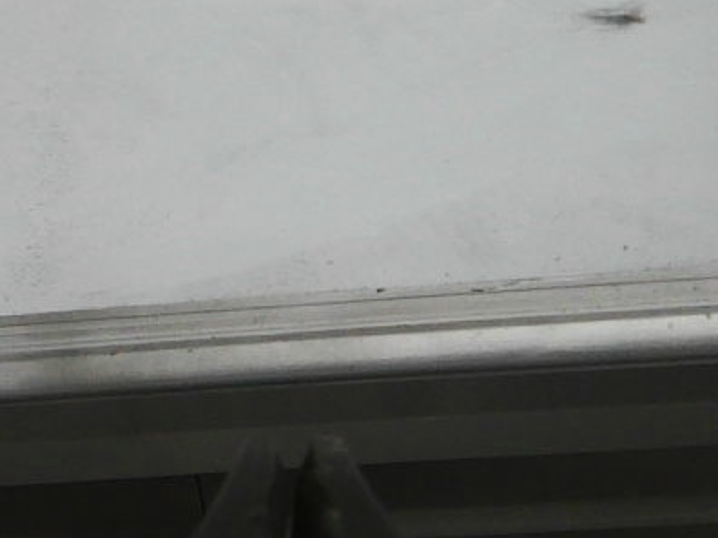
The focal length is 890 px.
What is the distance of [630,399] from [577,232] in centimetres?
4.3

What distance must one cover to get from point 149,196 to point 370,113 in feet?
0.191

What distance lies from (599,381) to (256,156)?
9.7 centimetres

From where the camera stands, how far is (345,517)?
9.1 centimetres

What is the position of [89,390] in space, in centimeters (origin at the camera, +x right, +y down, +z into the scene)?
(-6.4, 2.9, 21.0)

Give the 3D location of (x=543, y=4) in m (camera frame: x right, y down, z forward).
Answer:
(0.044, -0.064, 0.219)

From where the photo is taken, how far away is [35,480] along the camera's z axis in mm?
236

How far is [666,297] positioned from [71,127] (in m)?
0.148

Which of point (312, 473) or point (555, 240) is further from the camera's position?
point (555, 240)

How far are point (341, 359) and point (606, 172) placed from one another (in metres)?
0.076

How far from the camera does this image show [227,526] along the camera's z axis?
8.7 centimetres

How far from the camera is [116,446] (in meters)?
0.225

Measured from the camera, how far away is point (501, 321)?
211mm

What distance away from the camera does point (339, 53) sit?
21.9 centimetres

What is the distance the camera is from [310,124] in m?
0.218

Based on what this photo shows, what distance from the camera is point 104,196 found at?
21.7 centimetres

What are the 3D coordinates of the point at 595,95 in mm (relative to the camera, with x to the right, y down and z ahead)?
(56, -41, 218)

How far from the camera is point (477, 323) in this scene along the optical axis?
8.32 inches

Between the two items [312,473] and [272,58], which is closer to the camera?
[312,473]

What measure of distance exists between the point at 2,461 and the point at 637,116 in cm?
18.0
